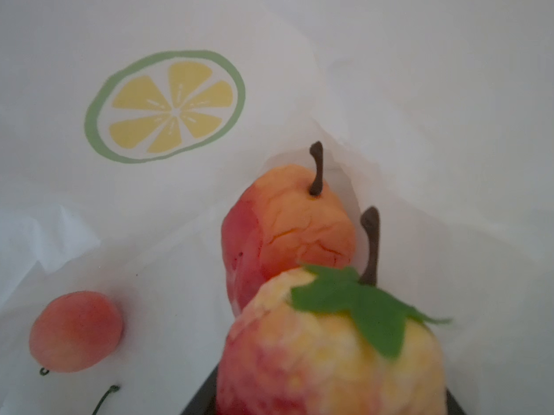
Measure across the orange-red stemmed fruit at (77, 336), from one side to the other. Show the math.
Actual span ~ 3.5 cm
Edge pixels: (58, 298), (91, 365)
Span in the image = sqrt((91 - 58)**2 + (365 - 298)**2) = 75 px
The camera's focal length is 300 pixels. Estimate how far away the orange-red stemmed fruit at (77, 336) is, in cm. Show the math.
Distance = focal length * actual span / span in the image = 300 * 3.5 / 75 = 14.0 cm
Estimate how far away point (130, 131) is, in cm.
21.2
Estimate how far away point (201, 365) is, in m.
0.148
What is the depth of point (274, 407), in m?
0.058
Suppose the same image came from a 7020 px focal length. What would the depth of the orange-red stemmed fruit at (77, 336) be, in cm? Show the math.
Distance = focal length * actual span / span in the image = 7020 * 3.5 / 75 = 327.6 cm
